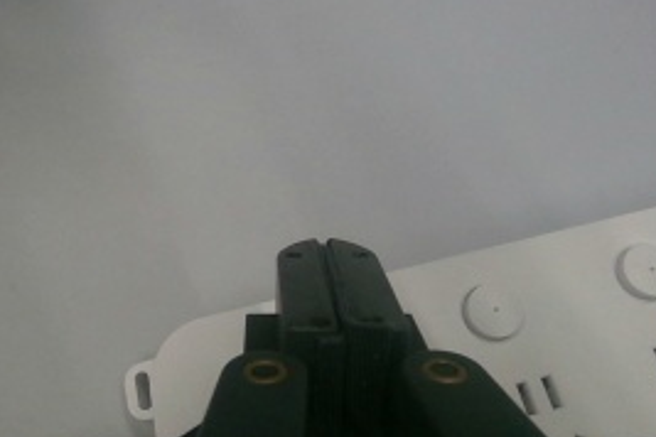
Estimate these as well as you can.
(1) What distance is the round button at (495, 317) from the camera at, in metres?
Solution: 0.135 metres
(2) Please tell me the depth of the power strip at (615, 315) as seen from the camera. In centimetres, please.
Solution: 13.6 centimetres
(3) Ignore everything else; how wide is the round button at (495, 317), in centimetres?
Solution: 1.4 centimetres
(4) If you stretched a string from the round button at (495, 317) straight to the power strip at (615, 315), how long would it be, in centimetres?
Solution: 3.1 centimetres
